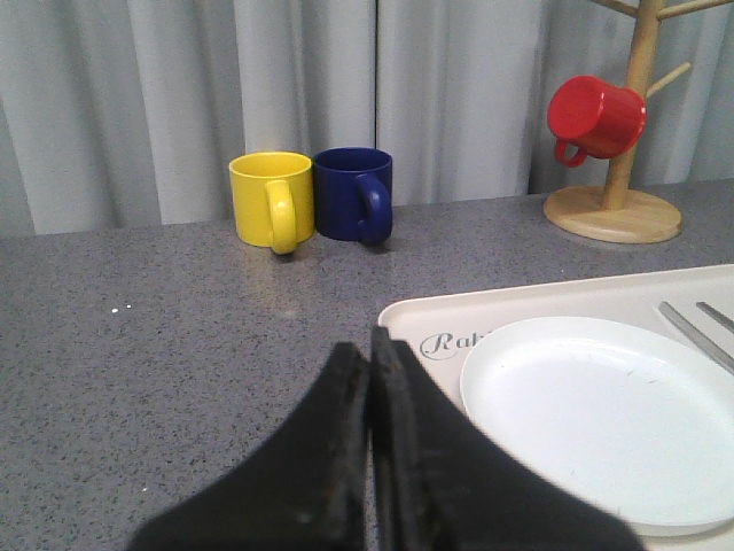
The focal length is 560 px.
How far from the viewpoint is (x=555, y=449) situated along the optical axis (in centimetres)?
34.5

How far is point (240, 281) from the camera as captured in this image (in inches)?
21.21

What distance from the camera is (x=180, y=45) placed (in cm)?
58.8

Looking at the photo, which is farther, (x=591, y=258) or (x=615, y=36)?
(x=615, y=36)

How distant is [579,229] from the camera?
2.031 feet

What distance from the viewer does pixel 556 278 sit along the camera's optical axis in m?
0.537

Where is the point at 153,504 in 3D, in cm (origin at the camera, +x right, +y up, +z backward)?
(-12.0, -14.2, -31.6)

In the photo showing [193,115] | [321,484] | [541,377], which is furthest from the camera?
[193,115]

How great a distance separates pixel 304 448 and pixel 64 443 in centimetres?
34.8

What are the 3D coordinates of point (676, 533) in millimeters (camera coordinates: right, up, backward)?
(156, -143, -287)

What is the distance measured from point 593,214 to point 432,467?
630mm

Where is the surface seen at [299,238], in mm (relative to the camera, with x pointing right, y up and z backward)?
(-74, 13, -608)

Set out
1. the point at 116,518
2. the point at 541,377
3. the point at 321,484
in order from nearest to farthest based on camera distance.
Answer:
the point at 321,484 → the point at 116,518 → the point at 541,377

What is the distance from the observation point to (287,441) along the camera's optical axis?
7.9 centimetres

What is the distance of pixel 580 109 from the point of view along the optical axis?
1.798 ft

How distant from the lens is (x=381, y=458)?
10.1cm

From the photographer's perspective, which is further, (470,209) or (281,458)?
(470,209)

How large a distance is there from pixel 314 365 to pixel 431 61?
388 mm

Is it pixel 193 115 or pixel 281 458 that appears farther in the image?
pixel 193 115

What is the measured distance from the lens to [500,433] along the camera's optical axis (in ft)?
1.170

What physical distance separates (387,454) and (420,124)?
609mm

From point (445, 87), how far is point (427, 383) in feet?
1.993

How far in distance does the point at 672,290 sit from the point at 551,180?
27.1 centimetres
